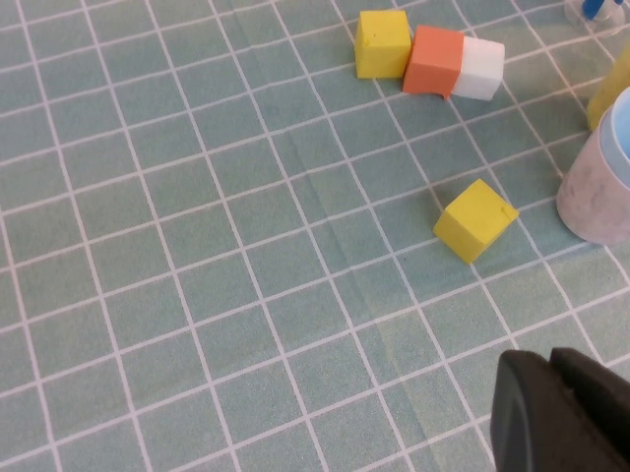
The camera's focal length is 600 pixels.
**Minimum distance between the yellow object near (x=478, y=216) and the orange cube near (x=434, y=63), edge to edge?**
0.089 meters

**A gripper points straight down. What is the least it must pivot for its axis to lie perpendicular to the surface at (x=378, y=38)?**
3°

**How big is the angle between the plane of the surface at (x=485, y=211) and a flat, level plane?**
1°

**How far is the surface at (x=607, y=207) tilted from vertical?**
6°

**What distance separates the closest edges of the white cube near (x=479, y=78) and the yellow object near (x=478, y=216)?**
0.093 meters

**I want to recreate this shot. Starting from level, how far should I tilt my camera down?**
65°

